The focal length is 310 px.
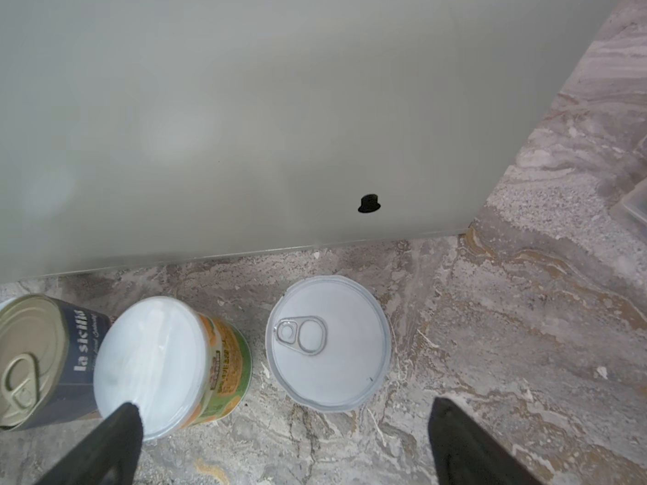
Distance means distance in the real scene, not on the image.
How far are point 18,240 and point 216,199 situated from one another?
18.0 cm

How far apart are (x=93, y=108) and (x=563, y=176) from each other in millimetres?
318

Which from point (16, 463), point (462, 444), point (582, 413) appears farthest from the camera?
point (16, 463)

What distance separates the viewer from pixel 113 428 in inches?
2.88

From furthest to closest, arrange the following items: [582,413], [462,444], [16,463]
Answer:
[16,463], [582,413], [462,444]

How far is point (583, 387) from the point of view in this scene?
21.9cm

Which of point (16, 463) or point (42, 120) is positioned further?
point (16, 463)

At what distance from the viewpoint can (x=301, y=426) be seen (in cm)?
22.5

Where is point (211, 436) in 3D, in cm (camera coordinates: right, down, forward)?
(-8.8, 14.1, 22.8)

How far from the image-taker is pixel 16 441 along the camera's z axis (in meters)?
0.243

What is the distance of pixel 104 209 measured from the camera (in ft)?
0.604

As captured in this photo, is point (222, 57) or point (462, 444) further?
point (222, 57)

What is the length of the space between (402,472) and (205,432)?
0.472 feet

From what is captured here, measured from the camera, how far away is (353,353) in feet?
0.595

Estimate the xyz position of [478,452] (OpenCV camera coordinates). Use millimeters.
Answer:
(35, 46, 78)

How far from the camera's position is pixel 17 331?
16.4 cm

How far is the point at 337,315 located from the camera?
0.622 ft

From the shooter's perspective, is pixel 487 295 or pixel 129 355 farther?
pixel 487 295

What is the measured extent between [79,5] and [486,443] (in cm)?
15.7

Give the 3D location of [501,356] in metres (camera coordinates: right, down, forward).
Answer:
(0.118, 0.073, 0.229)

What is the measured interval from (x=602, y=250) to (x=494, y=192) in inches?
2.97

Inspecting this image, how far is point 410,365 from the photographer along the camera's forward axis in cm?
23.3

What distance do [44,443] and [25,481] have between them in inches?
1.18
